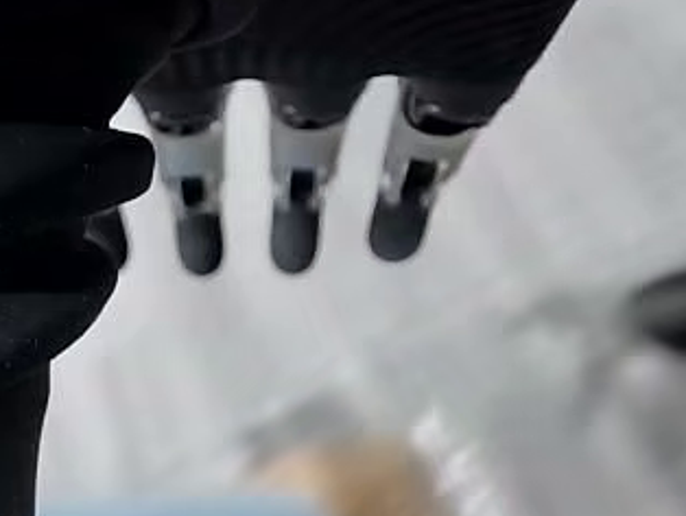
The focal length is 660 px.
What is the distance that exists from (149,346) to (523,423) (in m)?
0.419

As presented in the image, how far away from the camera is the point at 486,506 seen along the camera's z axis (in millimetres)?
592

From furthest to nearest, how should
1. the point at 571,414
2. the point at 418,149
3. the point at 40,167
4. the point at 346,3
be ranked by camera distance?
the point at 571,414 > the point at 418,149 > the point at 346,3 > the point at 40,167

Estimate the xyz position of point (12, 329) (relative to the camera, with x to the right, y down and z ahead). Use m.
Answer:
(-0.031, 0.006, 0.058)

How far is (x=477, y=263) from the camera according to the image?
624 mm

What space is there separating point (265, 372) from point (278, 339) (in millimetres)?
39

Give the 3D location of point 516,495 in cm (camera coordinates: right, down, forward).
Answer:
(14.6, 20.3, 58.6)

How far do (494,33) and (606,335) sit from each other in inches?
20.09

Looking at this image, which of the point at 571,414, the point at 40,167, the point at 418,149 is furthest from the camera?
the point at 571,414

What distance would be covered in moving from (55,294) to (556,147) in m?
0.594

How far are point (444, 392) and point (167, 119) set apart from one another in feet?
1.701

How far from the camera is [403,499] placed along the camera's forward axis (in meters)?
0.620

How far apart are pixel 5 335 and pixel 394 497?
2.008 feet

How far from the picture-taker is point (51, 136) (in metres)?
0.058

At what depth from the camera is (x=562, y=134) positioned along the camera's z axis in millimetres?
615

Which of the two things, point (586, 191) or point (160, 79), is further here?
point (586, 191)

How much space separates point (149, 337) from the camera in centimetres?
76.7

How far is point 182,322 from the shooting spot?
75.0cm

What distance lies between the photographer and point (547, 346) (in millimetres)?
595

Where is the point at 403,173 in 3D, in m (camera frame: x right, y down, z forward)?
(0.014, -0.020, 0.170)

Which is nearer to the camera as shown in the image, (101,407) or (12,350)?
(12,350)

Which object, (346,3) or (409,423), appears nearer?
(346,3)

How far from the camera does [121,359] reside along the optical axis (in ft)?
2.563
